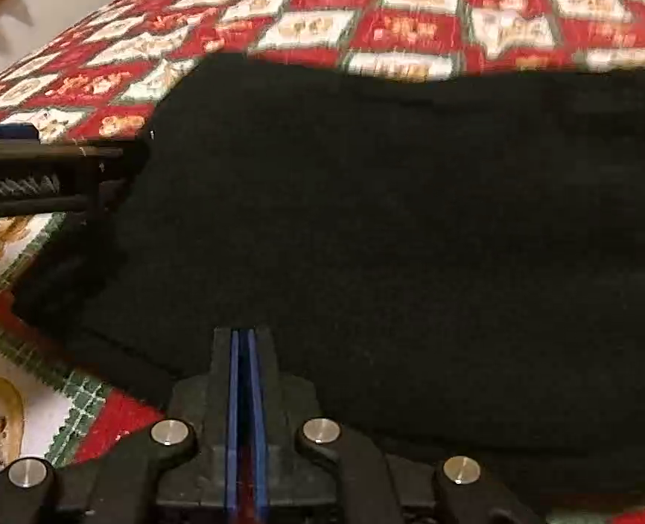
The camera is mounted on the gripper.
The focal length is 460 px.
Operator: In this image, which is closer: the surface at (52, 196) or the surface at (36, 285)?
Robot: surface at (52, 196)
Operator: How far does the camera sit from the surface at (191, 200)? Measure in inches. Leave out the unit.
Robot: 6.9
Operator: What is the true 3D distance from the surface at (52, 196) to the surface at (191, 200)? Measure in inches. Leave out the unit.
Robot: 2.5
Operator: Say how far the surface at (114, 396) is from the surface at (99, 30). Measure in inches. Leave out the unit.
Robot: 24.6
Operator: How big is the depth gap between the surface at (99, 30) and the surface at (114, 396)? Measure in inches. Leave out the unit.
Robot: 16.3
